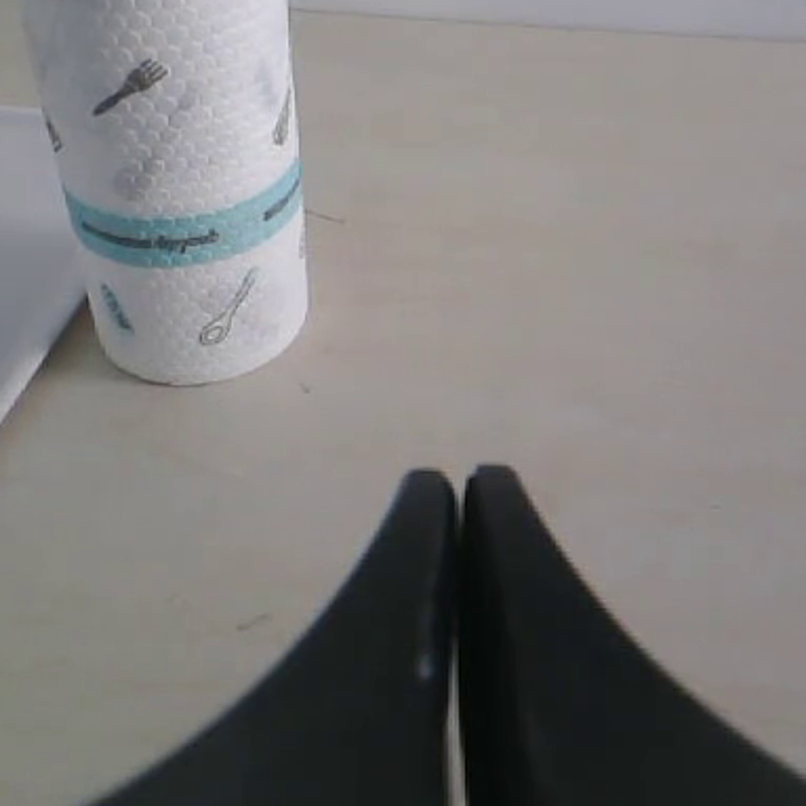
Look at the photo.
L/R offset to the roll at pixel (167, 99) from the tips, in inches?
3.5 in left

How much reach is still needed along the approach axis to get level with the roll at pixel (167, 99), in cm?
21.4 cm

